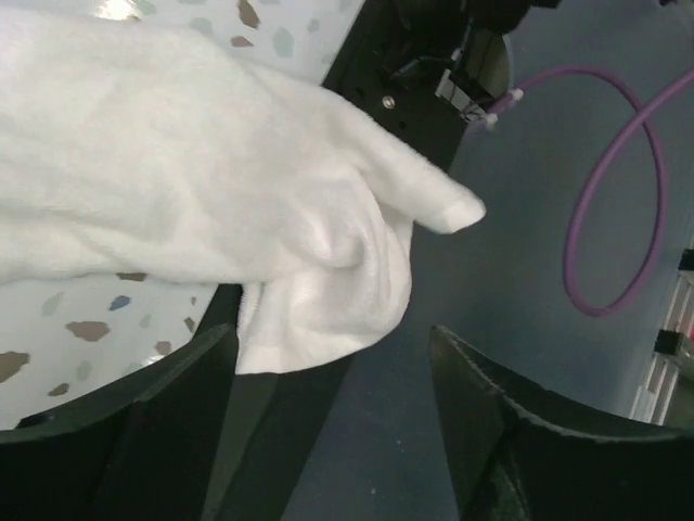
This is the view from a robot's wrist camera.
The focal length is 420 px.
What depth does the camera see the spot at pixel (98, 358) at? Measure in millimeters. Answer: roughly 242 millimeters
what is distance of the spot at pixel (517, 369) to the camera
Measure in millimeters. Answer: roughly 414 millimeters
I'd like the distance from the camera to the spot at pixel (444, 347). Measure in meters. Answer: roughly 0.126 meters
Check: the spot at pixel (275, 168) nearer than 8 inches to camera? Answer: no
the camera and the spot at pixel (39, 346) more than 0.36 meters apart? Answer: no
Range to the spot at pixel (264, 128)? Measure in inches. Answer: roughly 10.5 inches
